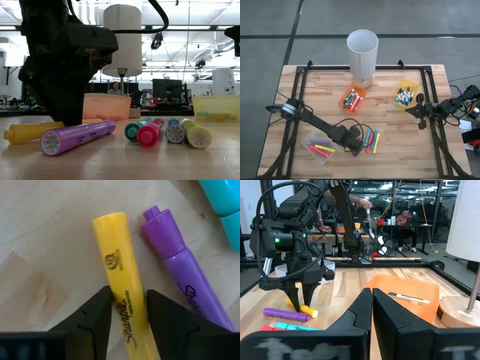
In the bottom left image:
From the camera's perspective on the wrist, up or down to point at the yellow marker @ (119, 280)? up
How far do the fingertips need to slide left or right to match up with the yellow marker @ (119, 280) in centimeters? left by 0.7 cm
